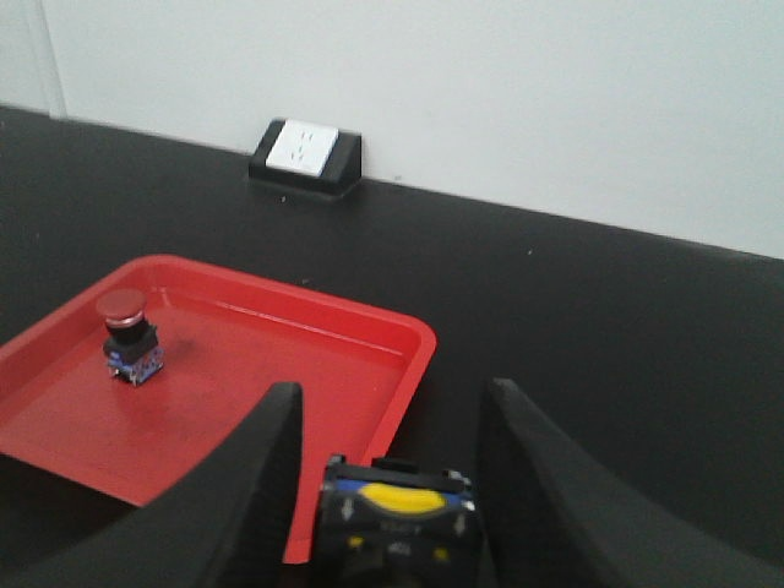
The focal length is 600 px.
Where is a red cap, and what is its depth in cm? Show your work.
Pixel: (120, 306)
Edges: (97, 308), (142, 308)
Apparent span = 142 - 97 = 45 px
Real span ≈ 3.4 cm
Depth = focal length × real span / apparent span = 600 × 3.4 / 45 = 45.3 cm
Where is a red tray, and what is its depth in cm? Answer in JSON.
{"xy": [238, 333], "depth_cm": 58.6}
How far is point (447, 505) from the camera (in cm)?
11.1
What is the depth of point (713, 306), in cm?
67.8
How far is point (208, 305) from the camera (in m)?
0.62
